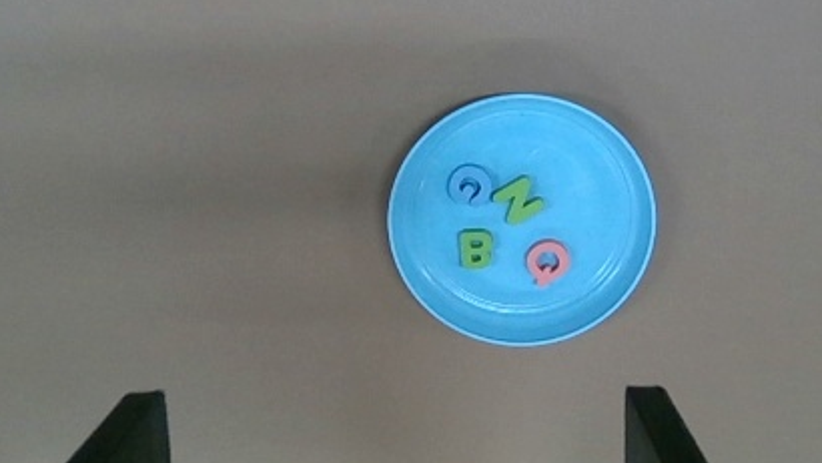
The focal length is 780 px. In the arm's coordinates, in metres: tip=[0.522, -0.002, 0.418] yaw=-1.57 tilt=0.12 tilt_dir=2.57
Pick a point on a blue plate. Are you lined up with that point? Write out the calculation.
Blue plate: pixel (520, 201)
Going straight down, the gripper lands at: (462, 78)
Gap right in the picture ≈ 0.043 m
Gap up in the picture ≈ -0.092 m
Picture right, in the arm's axes = (cos(yaw), sin(yaw)) = (cos(-1.57), sin(-1.57)) = (0.001, -1.000)
Picture up, in the arm's axes = (-sin(yaw), cos(yaw)) = (1.000, 0.001)
Move = gap right × picture right + gap up × picture up = 0.043 × (0.001, -1.000) + (-0.092) × (1.000, 0.001) = (-0.092, -0.043) m
Goal = tip + move = (0.522, -0.002) + (-0.092, -0.043) = (0.430, -0.045) m
Distance to move = √((-0.092)² + (-0.043)²) = 0.102 m
Lined up (within 0.02 m)? 0.102 ≥ 0.02, so no
